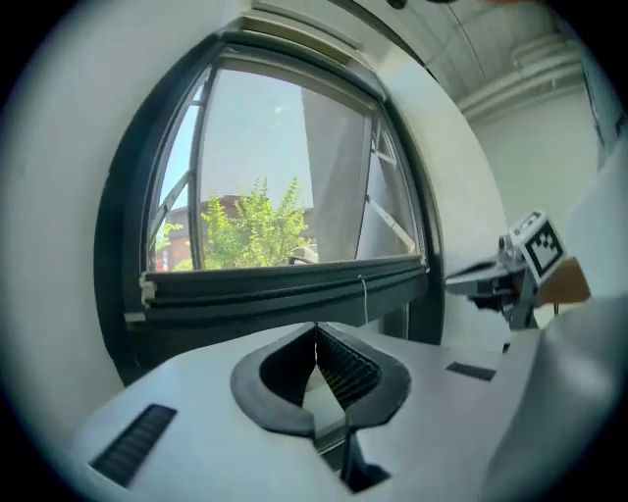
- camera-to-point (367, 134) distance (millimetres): 569
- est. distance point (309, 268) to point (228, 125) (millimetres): 512
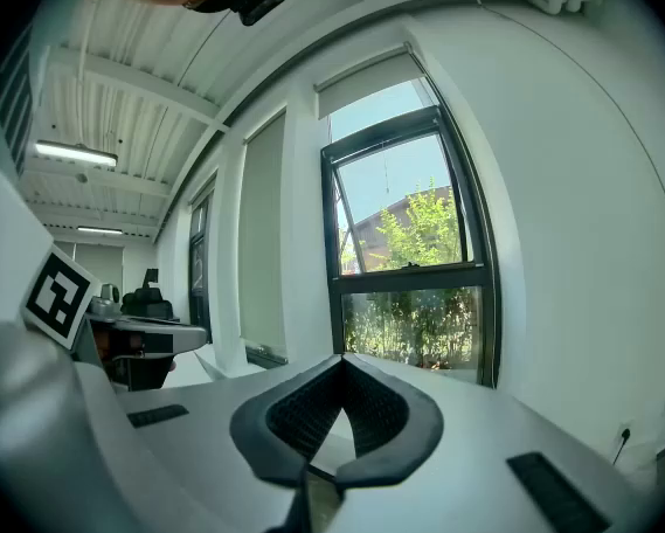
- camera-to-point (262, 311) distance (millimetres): 1212
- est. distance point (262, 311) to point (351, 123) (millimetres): 1504
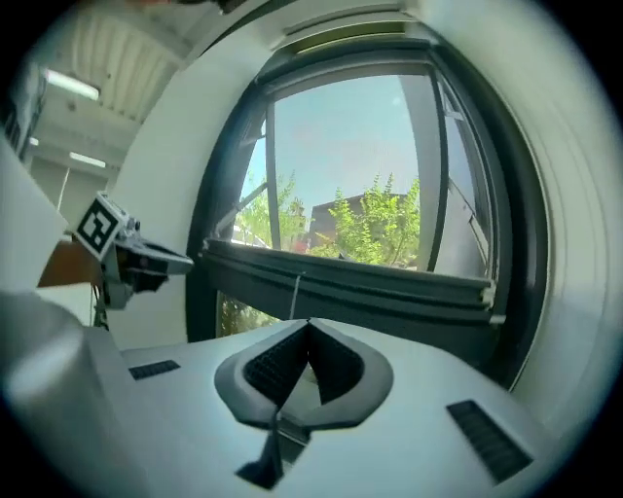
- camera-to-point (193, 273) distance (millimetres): 397
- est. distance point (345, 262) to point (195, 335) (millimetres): 572
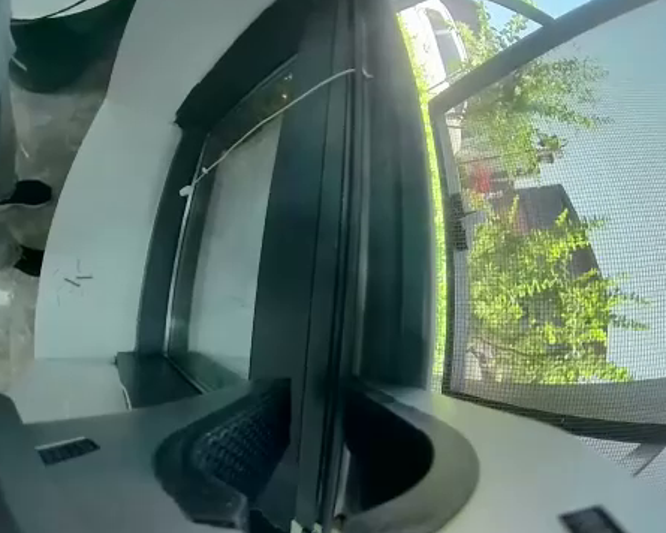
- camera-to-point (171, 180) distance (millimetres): 542
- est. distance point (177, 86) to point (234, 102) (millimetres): 303
